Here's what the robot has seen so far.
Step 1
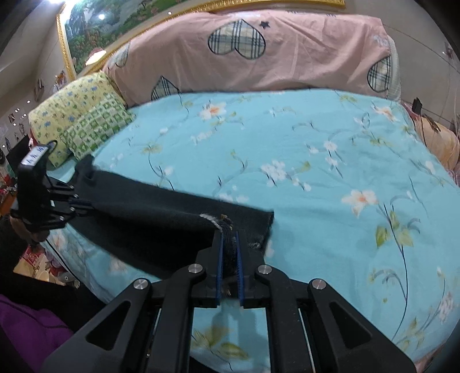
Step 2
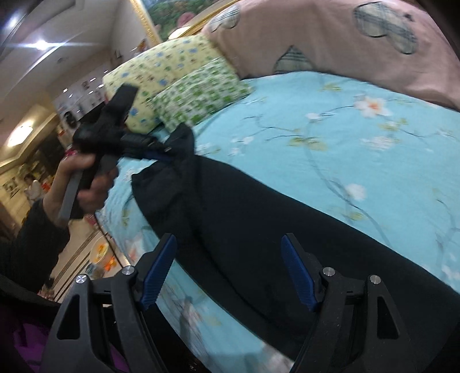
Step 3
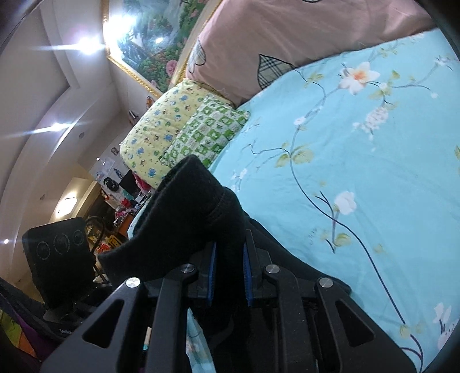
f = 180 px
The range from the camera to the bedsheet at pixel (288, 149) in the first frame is 31.5 centimetres.
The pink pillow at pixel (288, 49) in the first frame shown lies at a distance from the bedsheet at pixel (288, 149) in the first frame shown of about 45.6 centimetres.
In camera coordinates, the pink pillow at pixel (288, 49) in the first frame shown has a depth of 45.6 centimetres.
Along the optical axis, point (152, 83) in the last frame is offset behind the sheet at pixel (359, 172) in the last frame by 118.8 centimetres.
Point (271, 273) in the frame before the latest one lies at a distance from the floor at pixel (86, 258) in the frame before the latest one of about 200.7 centimetres.
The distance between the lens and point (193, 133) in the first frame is 48.6 centimetres.
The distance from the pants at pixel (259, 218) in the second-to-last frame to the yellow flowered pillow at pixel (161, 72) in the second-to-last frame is 69.6 centimetres.
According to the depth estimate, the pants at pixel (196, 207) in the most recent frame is 12.0 centimetres from the camera.
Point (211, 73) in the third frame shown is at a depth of 62.7 centimetres.
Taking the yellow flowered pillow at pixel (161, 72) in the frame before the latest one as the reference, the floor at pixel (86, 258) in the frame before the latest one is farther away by 72.8 centimetres.
